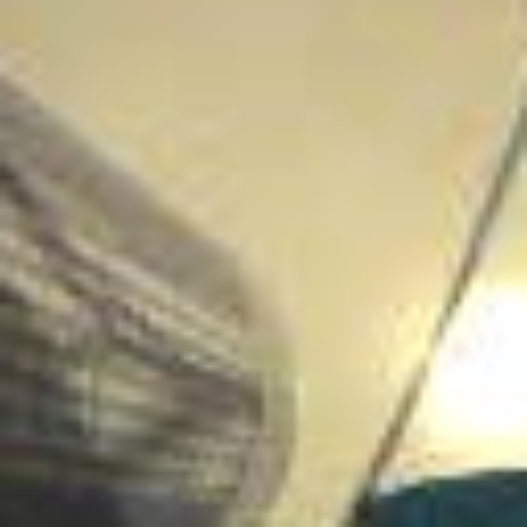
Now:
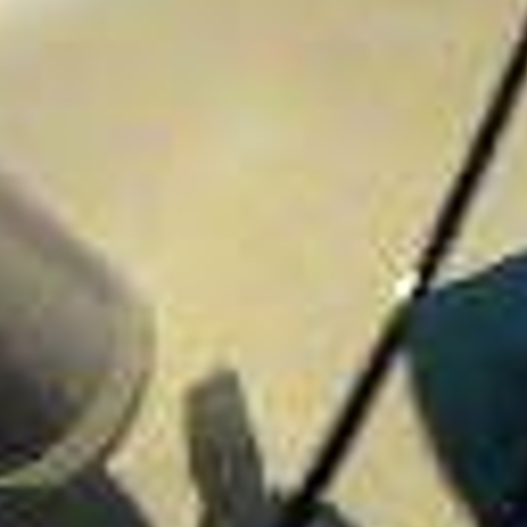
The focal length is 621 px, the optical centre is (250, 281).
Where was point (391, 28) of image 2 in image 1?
[351, 316]
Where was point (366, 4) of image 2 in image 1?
[336, 290]
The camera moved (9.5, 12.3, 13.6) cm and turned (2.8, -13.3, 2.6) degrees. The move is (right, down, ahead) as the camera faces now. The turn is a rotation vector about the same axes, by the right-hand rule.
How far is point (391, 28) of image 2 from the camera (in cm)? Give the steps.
In image 1: (351, 316)
Lens distortion: too large to triangulate
Depth ≈ 20.9 cm
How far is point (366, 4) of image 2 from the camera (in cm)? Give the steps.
In image 1: (336, 290)
Lens distortion: too large to triangulate
Depth ≈ 22.1 cm
